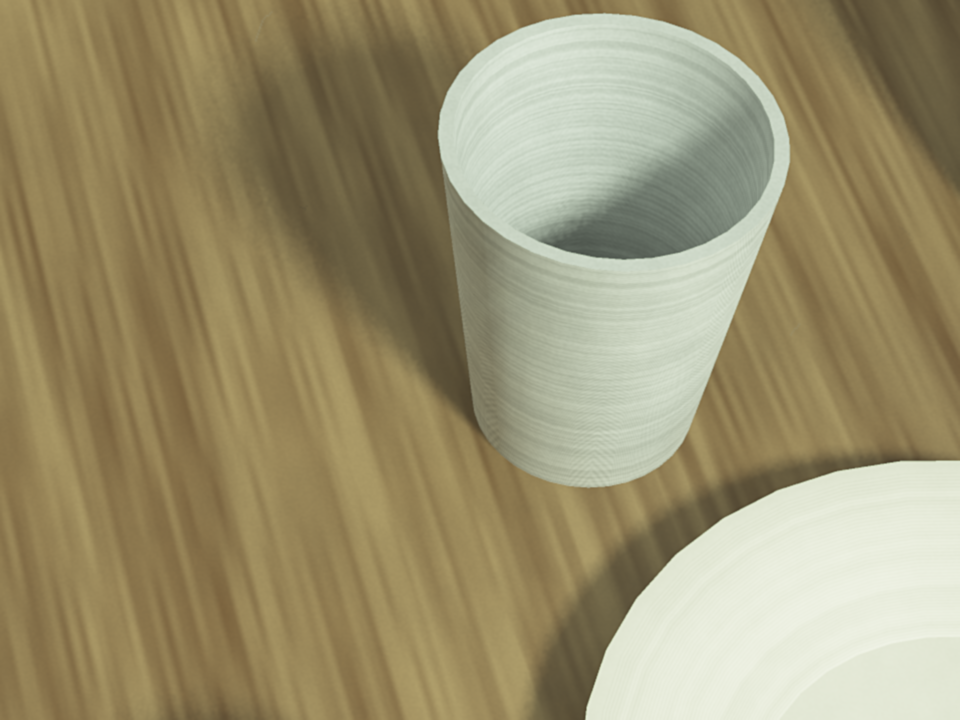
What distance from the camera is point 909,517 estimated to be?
2.019 feet

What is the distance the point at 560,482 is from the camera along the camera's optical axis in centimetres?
63.4

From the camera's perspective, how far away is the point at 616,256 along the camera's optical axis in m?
0.648

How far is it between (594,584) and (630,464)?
0.029 m

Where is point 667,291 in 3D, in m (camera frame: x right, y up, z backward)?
(0.037, 0.014, -0.570)

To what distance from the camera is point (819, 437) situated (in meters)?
0.646

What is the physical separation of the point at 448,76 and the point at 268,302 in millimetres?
85

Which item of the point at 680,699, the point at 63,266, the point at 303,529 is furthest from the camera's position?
the point at 63,266

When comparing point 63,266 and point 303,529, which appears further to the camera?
point 63,266

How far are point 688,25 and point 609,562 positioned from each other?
0.168m

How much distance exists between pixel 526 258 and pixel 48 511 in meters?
0.129

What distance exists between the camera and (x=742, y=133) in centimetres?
60.2

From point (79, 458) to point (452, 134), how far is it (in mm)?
118

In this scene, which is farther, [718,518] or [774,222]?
[774,222]

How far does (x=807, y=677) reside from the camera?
1.970ft

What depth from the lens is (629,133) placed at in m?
0.624

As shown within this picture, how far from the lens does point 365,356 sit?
655 millimetres

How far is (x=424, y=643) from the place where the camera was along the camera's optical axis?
0.607 m

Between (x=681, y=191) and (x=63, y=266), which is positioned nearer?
(x=681, y=191)

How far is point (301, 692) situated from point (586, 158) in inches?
5.20

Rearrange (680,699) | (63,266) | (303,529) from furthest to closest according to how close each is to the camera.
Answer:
(63,266) → (303,529) → (680,699)

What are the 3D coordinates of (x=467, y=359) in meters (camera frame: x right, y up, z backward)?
(-0.003, 0.000, -0.635)

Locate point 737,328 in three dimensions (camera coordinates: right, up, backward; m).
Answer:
(0.060, 0.007, -0.665)
